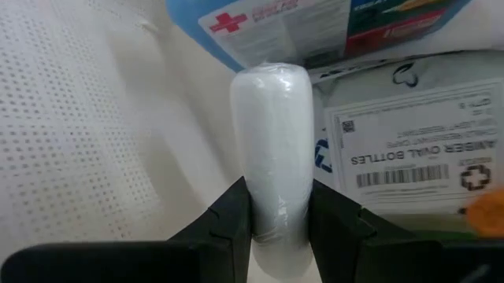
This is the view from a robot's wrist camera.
the blue-white packet at 315,24 less than 2 inches from the end effector fingertips
Format: JSON
=> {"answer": false}
In the wrist camera image, does the gripper need to move up or down to point straight at the white tube at 273,149? Format: JSON
=> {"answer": "up"}
